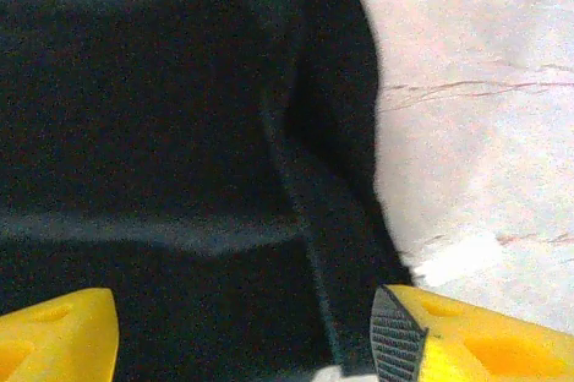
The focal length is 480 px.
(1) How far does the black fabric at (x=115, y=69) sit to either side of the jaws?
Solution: Roughly 3.8 cm left.
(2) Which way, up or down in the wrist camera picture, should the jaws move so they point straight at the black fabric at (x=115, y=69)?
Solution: That's a move up.
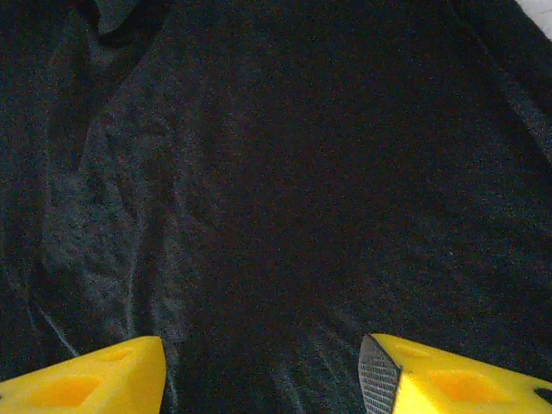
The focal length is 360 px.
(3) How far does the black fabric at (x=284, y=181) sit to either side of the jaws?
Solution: Roughly 1.2 cm right.
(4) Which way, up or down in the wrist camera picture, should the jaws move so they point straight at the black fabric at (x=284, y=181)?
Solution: That's a move up.
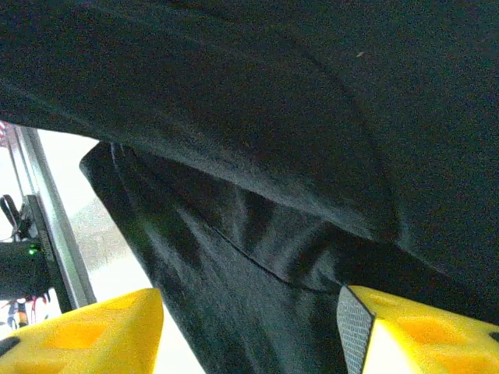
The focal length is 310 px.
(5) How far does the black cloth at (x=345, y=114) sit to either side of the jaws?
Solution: Roughly 3.7 cm right.
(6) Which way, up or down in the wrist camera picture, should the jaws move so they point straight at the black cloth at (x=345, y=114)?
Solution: That's a move up.
